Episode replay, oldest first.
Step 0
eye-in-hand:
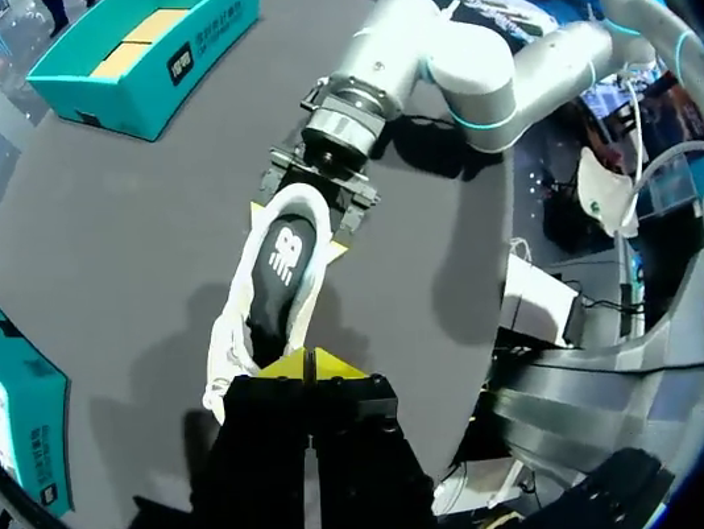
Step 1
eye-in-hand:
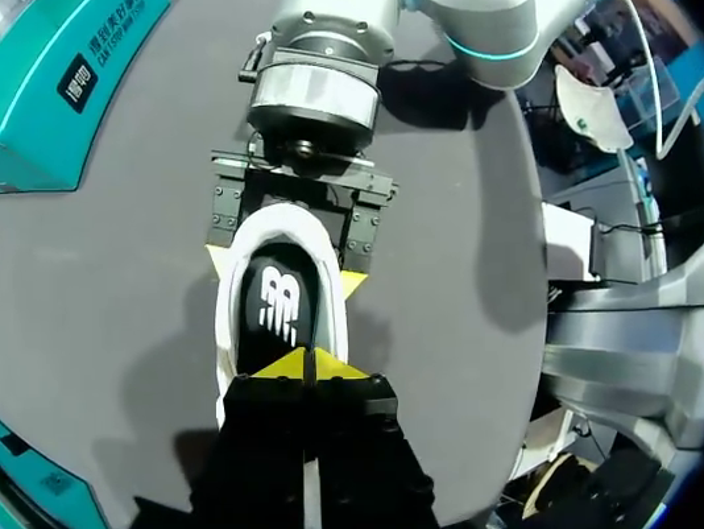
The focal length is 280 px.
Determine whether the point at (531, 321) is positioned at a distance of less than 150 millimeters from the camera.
no
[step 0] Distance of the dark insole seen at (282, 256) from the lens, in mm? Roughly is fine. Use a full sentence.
By my estimate, the dark insole seen at (282, 256) is 302 millimeters from the camera.
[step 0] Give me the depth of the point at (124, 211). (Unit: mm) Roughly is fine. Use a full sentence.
Looking through the camera, the point at (124, 211) is about 289 millimeters away.
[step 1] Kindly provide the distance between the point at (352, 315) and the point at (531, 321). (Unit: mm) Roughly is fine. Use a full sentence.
The distance from the point at (352, 315) to the point at (531, 321) is 249 millimeters.
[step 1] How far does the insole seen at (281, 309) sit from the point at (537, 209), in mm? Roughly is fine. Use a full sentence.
The Euclidean distance from the point at (537, 209) to the insole seen at (281, 309) measures 364 millimeters.
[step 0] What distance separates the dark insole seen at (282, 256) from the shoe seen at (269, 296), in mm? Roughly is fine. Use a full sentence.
The segment joining the dark insole seen at (282, 256) and the shoe seen at (269, 296) has a length of 46 millimeters.
